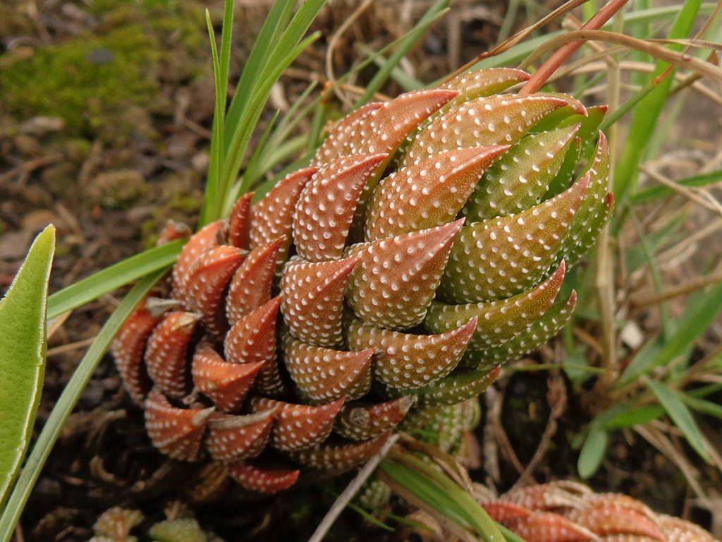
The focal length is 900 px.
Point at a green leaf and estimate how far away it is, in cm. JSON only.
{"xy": [114, 276], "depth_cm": 18.1}
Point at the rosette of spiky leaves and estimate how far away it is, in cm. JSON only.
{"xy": [369, 281], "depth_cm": 14.9}
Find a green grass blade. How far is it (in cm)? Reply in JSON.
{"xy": [216, 132], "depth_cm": 17.8}
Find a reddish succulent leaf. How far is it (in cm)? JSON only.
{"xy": [481, 124], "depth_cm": 14.6}
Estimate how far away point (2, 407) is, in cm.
14.6
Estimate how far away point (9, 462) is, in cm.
14.7
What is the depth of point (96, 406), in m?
0.20
